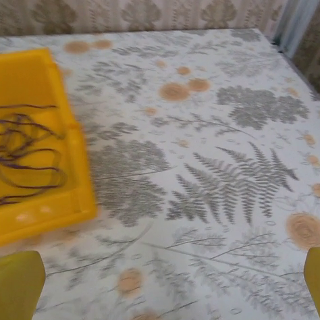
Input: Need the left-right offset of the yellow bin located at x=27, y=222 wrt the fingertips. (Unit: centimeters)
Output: 11.0 centimeters left
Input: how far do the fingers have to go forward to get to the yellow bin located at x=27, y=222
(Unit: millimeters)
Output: 92 millimeters
